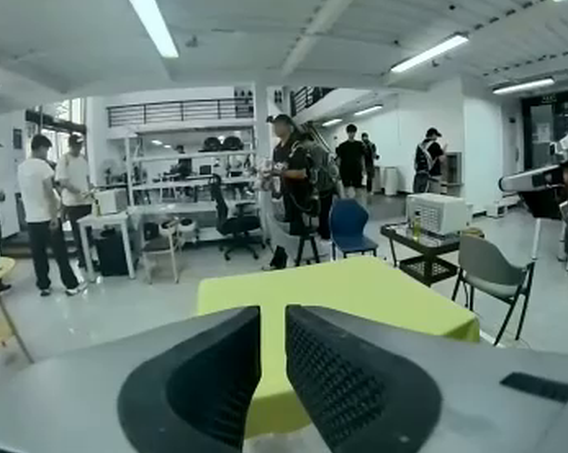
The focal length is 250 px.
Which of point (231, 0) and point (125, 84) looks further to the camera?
point (125, 84)

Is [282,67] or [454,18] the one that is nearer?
[454,18]

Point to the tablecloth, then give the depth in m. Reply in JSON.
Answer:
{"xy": [367, 293], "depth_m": 1.022}

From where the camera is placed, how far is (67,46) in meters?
2.16

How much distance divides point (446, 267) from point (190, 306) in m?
2.67

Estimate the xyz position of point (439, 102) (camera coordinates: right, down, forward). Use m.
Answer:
(3.890, -2.932, 5.096)

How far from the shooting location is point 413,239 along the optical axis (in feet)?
6.69

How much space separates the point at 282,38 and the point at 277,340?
156.38 inches

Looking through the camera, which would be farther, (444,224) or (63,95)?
(63,95)

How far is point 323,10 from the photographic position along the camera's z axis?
7.604ft

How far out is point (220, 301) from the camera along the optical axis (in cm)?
100.2

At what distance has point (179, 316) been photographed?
94.56 inches

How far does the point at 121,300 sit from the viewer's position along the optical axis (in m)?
2.61

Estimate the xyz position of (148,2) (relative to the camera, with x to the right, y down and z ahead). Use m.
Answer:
(-1.134, -1.831, 1.385)

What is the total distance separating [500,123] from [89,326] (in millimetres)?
8911

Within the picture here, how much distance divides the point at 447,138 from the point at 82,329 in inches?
291.92

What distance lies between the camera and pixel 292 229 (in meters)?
2.94

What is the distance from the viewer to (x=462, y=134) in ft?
15.69
